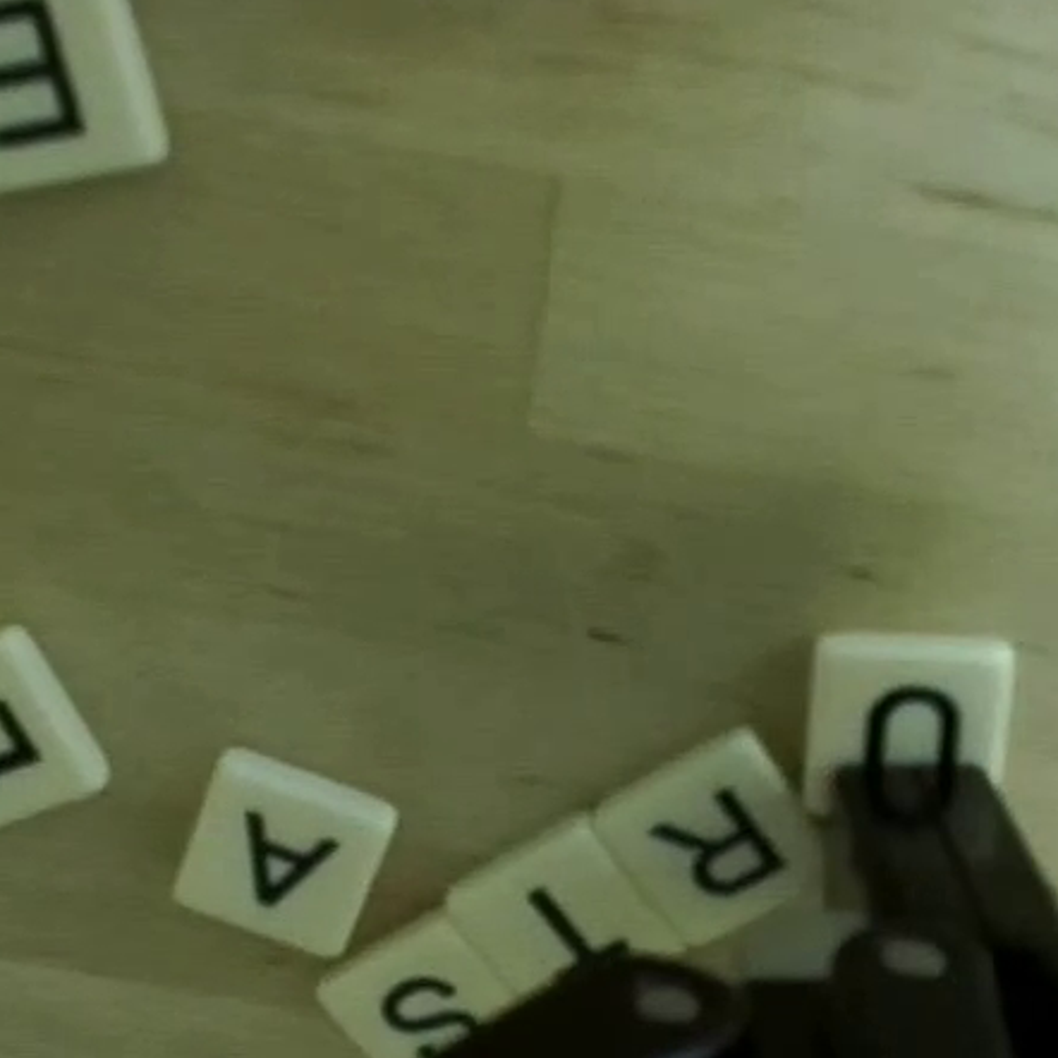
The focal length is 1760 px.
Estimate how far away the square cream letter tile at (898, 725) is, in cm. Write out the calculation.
Physical size ≈ 1.9 cm
Opposite edges: (808, 722), (1009, 729)
Size in the image = √((1009 − 808)² + (729 − 722)²) = 201 px
Distance from the camera = focal length × physical size ÷ size in the image = 1760 × 1.9 ÷ 201 = 16.6 cm
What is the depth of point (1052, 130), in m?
0.145
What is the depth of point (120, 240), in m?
0.154
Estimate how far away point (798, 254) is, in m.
0.151
